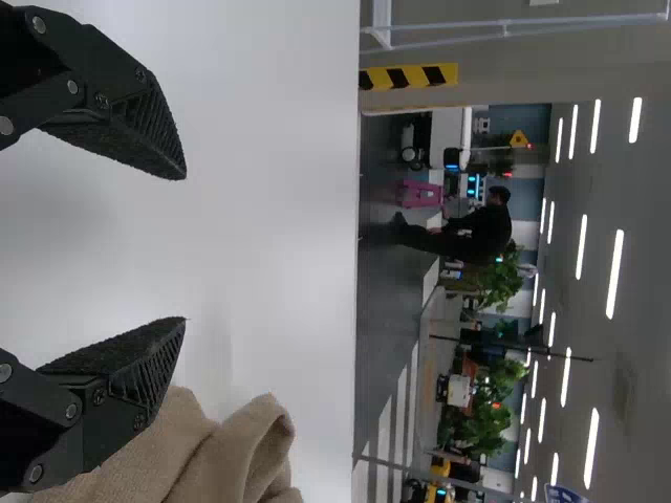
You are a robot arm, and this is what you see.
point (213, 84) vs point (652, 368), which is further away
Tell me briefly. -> Point (652, 368) sits farther back.
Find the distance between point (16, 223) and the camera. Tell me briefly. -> I'd say 0.2 metres.
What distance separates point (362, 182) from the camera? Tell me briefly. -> Its depth is about 3.4 metres.
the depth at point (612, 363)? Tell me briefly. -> Its depth is about 5.6 metres.
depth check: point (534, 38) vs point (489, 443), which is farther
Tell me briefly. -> point (489, 443)
